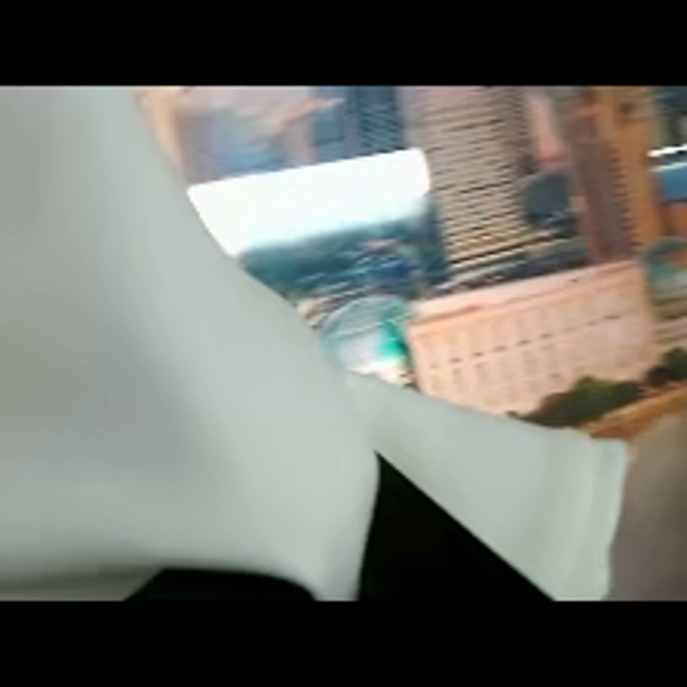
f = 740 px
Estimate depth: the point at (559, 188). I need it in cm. 46.7cm or so.
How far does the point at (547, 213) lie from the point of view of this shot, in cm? Looks like 46.1cm.
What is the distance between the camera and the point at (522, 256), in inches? Estimated at 17.8in.
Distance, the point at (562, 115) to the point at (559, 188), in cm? Best guess: 4.9cm.
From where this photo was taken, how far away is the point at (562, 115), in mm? 472mm or so.
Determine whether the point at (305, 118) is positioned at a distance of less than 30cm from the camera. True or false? false
